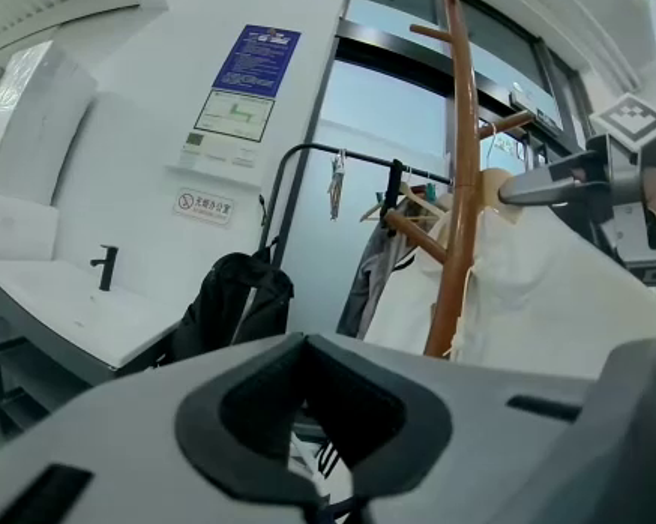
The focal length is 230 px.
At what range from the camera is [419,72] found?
4.029 feet

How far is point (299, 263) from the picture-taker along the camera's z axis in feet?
3.78

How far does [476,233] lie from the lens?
24.4 centimetres

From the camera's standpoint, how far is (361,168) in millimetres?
1188

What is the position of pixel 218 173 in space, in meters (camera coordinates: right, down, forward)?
(-0.412, -0.328, 0.747)

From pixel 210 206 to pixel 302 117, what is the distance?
51.2 centimetres

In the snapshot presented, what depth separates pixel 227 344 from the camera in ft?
2.00

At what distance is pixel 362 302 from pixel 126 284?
999mm

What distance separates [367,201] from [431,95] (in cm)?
102.8

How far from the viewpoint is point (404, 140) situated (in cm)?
126.5

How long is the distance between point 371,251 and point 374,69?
51.04 inches

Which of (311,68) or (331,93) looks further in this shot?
(331,93)

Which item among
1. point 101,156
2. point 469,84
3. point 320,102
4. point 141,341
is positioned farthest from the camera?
point 320,102

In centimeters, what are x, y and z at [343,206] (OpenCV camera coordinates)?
(8.3, -29.4, 117.7)

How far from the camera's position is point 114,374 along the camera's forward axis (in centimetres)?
37.5

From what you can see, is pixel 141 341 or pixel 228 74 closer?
pixel 141 341

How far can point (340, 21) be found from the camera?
1.03m

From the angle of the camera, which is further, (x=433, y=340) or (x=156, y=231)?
(x=156, y=231)

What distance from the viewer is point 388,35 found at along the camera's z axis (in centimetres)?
109.0

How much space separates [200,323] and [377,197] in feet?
2.71

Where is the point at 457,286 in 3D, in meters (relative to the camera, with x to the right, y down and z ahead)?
(0.145, 0.030, 0.243)

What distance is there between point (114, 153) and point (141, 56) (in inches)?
23.17

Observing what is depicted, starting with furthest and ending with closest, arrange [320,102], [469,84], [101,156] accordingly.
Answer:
[320,102]
[101,156]
[469,84]
